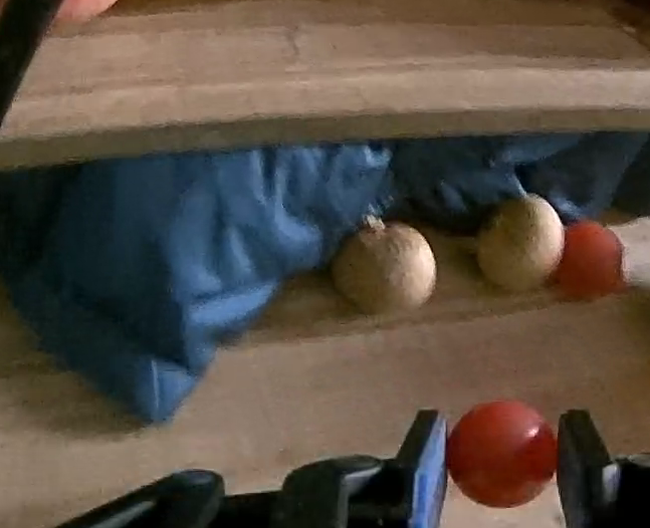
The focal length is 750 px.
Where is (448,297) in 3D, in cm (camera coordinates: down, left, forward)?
(1.1, -3.9, 23.4)

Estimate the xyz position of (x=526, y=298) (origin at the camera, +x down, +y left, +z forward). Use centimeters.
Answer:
(1.2, -6.6, 23.8)

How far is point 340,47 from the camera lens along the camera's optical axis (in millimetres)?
187

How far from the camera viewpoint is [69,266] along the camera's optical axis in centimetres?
18.8

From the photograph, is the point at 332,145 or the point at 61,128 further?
the point at 332,145

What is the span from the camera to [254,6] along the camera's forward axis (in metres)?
0.19

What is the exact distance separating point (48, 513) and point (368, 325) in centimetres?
11.0

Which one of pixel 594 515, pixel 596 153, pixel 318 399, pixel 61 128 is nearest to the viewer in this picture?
pixel 594 515

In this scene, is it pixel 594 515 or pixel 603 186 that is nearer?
pixel 594 515

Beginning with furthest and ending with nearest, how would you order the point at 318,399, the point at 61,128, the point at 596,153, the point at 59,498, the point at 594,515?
the point at 596,153
the point at 318,399
the point at 59,498
the point at 61,128
the point at 594,515

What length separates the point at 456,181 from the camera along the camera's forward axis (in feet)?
0.75

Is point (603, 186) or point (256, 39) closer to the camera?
point (256, 39)

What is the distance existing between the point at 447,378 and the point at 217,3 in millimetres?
127

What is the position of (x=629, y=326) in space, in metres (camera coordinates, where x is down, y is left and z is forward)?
(0.022, -0.103, 0.239)

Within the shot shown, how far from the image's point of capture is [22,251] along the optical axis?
0.19m

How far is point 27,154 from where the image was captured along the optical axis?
16.7 centimetres

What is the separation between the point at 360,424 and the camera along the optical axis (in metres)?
0.21

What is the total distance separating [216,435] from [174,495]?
0.11 metres

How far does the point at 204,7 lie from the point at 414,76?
0.192 feet

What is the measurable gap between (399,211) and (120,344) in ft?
0.32

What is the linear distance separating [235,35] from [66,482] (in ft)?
0.41

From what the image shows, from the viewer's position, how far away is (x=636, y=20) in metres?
0.21

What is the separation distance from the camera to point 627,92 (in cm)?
19.9
